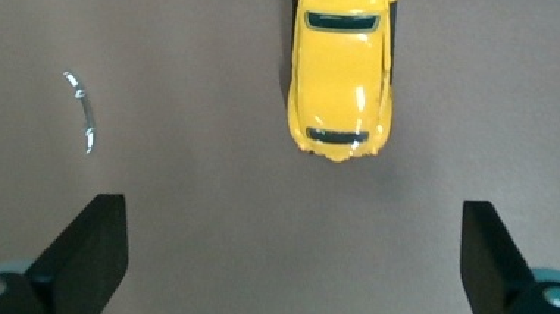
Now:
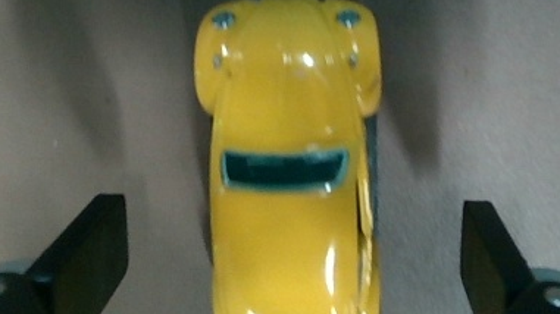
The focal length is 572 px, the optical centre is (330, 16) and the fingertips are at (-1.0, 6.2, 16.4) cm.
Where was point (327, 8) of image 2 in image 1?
out of view
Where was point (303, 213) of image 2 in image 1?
[350, 47]
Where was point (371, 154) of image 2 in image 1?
[392, 22]
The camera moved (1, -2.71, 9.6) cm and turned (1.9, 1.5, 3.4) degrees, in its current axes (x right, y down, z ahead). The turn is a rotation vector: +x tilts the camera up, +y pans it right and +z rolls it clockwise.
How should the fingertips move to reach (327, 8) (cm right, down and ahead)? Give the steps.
Same point in image 1: out of view, so can't triangulate
Depth ≈ 14.5 cm
Right of the camera = (x − centre x) × depth / focal length = (327 − 330) × 14.5 / 572 = -0.1 cm
Down from the camera = (y − centre y) × depth / focal length = (8 − 16) × 14.5 / 572 = -0.2 cm
Offset = (right, down, depth) − fingertips = (-0.1, -0.2, 14.5) − (-1.0, 6.2, 16.4) = (0.9, -6.4, -1.9) cm
Would the fingertips close on that exact spot? no
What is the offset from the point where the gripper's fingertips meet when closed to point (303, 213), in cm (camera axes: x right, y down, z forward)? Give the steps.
Same point in image 1: (350, 47)
Lens distortion: small
Without the rotation = (350, 47) rotated by (-1.9, -1.5, -3.4) degrees = (337, 65)
Parallax in y = 65 − 213 = -148 px
Pixels from centre = 65 − 16 = 49 px
Depth = (focal length × move down − pixels from centre × move ahead) / parallax = (572 × (-2.71) − 49 × 9.6) / (-148) = (-1550.12 − 470.4) / (-148) = -2020.52 / (-148) = 13.7 cm
Right of the camera = (x − centre x) × depth / focal length = (303 − 330) × 13.7 / 572 = -0.6 cm
Down from the camera = (y − centre y) × depth / focal length = (213 − 16) × 13.7 / 572 = 4.7 cm
Offset = (right, down, depth) − fingertips = (-0.6, 4.7, 13.7) − (-1.0, 6.2, 16.4) = (0.4, -1.5, -2.7) cm
Would the fingertips close on that exact spot? maybe
